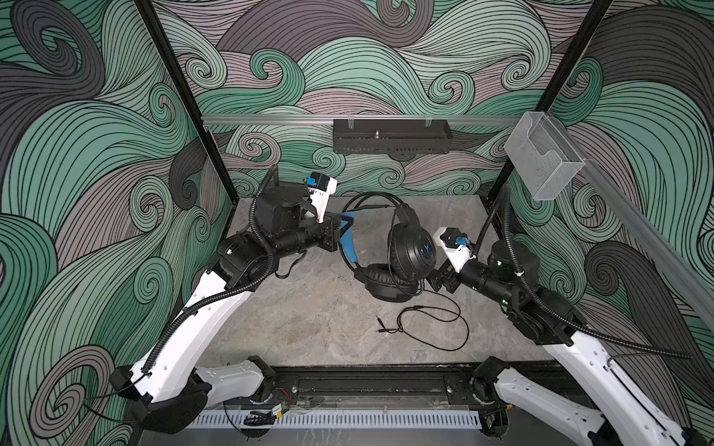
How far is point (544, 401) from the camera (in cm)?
53.9
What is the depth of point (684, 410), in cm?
55.7
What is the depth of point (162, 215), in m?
0.814
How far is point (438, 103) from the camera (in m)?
0.960
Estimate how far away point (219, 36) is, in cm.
80.0
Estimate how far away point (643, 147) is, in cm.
63.5
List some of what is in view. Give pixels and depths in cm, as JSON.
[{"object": "black headphone cable", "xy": [399, 330], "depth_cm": 85.4}]
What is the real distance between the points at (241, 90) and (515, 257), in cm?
94.3
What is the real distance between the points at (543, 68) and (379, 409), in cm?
114.1
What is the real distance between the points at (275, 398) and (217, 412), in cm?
15.0
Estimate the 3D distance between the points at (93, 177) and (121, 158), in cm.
9.4
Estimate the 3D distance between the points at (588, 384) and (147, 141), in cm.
109.9
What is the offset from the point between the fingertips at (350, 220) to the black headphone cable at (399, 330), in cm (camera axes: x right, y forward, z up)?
15.3, 24.8, -34.9
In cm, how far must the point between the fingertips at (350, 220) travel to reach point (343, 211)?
3.6
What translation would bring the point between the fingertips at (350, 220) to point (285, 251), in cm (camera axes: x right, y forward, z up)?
-11.2, -13.5, -5.5
